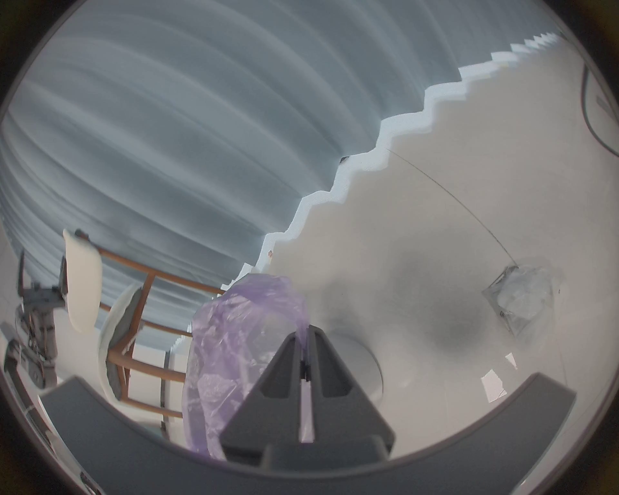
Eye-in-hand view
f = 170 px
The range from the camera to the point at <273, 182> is 534 mm.
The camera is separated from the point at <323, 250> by 448 mm.
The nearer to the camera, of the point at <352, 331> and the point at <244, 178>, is the point at <352, 331>.
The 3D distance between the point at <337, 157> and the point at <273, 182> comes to 226 mm.
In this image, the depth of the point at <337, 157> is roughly 494 mm.
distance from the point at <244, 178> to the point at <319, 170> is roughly 232 mm
